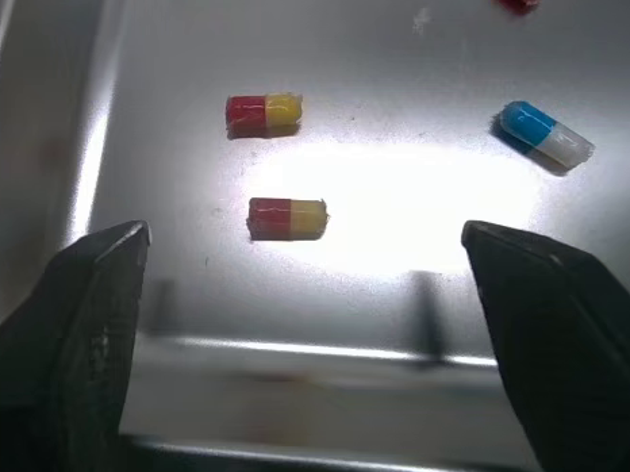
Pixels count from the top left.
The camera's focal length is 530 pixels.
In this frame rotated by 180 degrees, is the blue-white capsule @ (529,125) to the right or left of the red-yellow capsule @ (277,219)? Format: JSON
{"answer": "left"}

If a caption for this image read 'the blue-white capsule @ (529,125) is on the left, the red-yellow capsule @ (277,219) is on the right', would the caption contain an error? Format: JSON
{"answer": "yes"}

